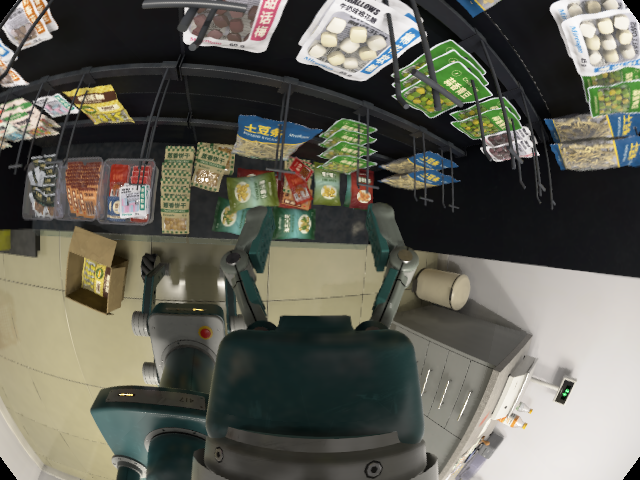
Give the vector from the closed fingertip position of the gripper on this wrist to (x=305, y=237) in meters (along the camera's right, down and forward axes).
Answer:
(-0.067, -0.003, 0.955)

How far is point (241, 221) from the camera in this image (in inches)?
36.75

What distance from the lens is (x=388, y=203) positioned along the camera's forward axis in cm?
112.6

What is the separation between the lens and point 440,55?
23.4 centimetres

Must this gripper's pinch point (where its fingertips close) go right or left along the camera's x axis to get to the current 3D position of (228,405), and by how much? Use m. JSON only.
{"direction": "left", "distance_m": 0.022}

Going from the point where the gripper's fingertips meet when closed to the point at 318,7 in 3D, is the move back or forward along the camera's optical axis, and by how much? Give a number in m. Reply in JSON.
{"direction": "forward", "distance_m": 0.117}

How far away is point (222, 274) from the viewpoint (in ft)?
3.218

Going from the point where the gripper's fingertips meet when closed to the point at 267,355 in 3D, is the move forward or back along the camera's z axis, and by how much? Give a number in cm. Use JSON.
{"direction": "back", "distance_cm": 6.6}

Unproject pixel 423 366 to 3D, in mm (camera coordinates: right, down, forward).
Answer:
(604, 738, 1128)

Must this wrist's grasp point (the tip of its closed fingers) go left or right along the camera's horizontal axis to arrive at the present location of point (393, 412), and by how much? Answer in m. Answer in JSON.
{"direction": "right", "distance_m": 0.017}

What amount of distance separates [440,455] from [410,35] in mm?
1768

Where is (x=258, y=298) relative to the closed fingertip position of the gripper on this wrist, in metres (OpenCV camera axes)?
(-0.022, 0.030, -0.038)

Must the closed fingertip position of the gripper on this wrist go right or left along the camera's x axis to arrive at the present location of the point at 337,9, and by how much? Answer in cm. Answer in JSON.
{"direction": "right", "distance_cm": 2.0}

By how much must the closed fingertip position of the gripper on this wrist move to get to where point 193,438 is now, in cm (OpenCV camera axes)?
(-22.6, 36.3, 14.3)

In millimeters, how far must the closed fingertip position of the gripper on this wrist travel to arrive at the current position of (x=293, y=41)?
421

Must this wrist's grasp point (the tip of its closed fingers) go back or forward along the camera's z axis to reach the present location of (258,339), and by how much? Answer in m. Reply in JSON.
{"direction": "back", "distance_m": 0.063}

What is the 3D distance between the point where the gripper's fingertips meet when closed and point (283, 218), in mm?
914

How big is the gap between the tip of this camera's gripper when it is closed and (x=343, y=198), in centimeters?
108.9

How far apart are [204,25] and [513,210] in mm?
826

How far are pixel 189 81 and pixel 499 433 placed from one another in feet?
8.168
